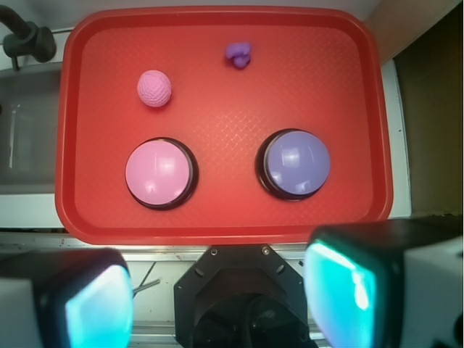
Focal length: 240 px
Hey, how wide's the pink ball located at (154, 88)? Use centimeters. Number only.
4.0
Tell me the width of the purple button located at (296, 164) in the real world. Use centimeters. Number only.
7.6
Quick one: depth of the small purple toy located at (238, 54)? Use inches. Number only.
11.1
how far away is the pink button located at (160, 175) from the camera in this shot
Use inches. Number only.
10.3
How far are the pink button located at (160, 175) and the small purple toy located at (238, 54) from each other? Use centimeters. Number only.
17.1
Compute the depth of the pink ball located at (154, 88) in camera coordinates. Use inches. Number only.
10.8
